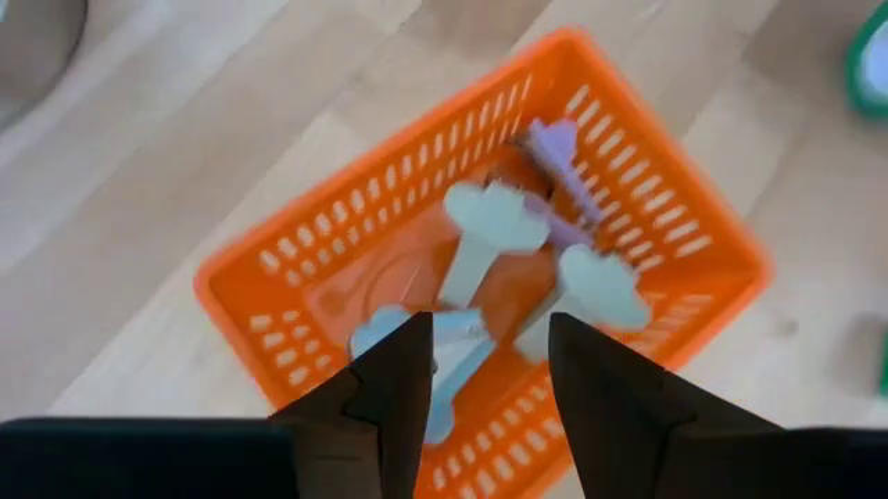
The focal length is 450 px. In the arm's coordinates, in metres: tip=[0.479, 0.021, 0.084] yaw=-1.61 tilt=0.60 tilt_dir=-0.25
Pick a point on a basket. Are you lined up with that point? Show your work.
Basket: at (350, 254)
Spot straight below the gripper: (452, 343)
Error right in the picture: about -0.040 m
Error up in the picture: about 0.036 m
Picture right, in the arm's axes = (cos(yaw), sin(yaw)) = (cos(-1.61), sin(-1.61)) = (-0.039, -0.999)
Picture up, in the arm's axes = (-sin(yaw), cos(yaw)) = (0.999, -0.039)
Move = error right * picture right + error up * picture up = -0.040 * (-0.039, -0.999) + 0.036 * (0.999, -0.039) = (0.038, 0.039) m
New position = tip + move = (0.479, 0.021) + (0.038, 0.039) = (0.517, 0.060) m
Length of the move = sqrt(0.038^2 + 0.039^2) = 0.054 m
Lined up (within 0.02 m)? 0.054 >= 0.02, so no
